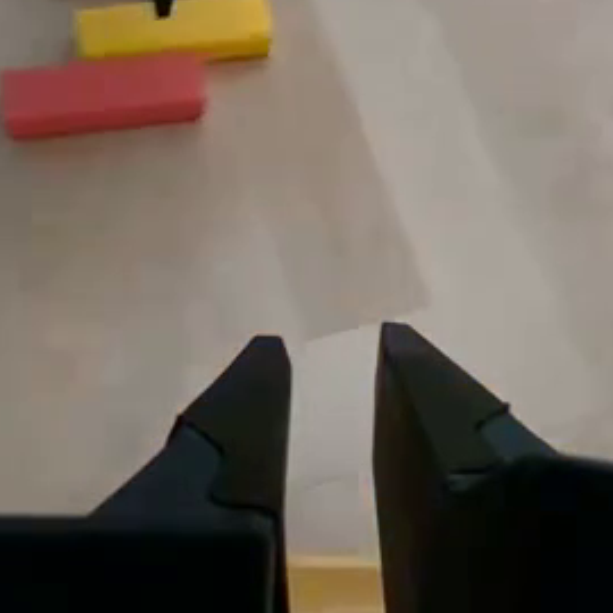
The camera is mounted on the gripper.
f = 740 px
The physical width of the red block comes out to 2.5 cm.
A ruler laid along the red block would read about 7.5 cm.
